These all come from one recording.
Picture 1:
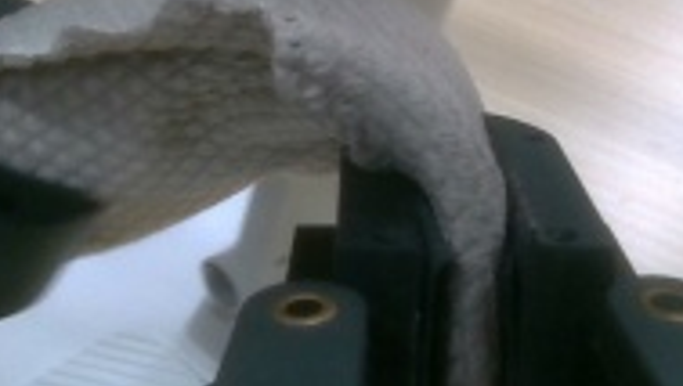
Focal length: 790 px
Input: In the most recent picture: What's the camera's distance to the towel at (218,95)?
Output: Roughly 3.5in
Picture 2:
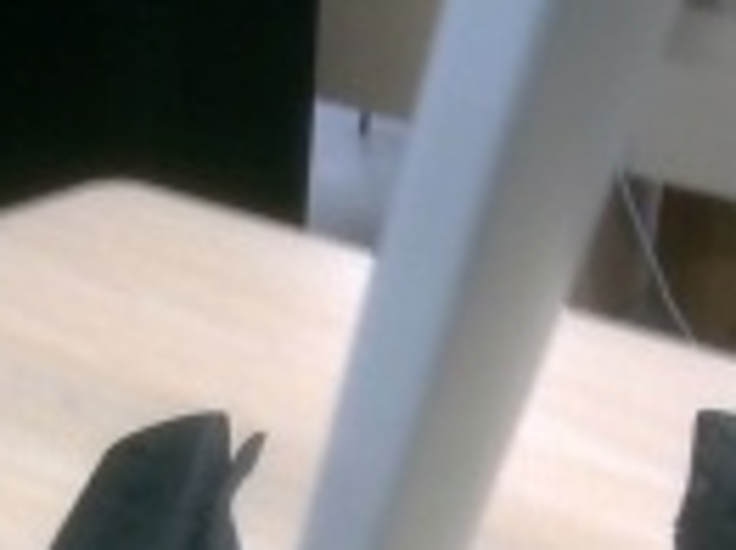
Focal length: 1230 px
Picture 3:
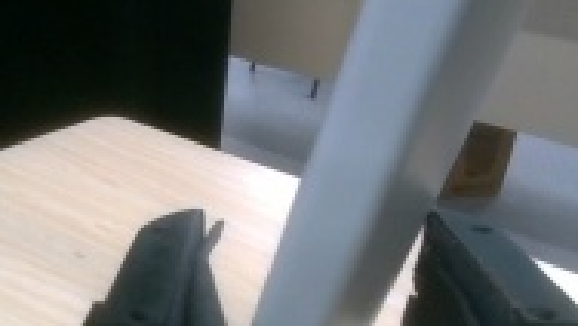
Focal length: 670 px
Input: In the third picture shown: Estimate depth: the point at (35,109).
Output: Roughly 44.7in
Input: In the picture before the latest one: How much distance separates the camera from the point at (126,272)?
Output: Roughly 23.5in
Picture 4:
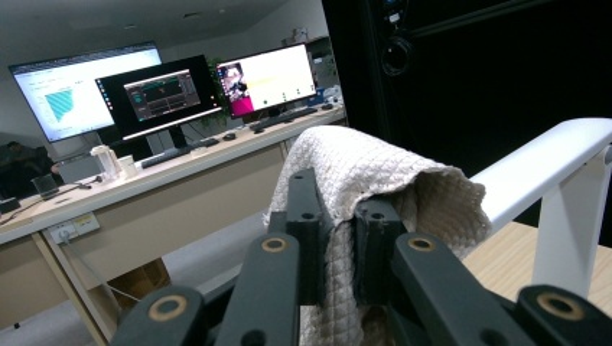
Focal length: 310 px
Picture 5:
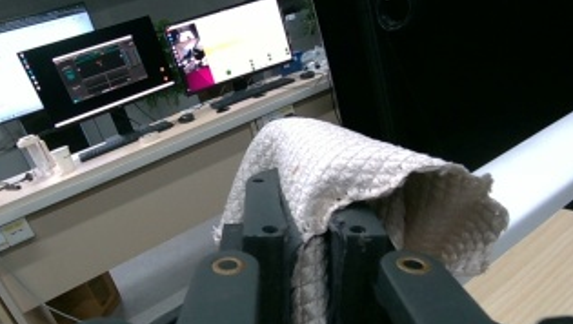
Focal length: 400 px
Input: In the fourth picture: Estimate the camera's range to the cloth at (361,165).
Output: Roughly 3.7in
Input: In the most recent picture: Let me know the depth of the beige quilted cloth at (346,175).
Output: Roughly 3.7in
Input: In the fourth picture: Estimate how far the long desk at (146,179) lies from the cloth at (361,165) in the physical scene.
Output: Roughly 61.9in
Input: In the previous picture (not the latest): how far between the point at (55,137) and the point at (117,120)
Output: Roughly 110.0in
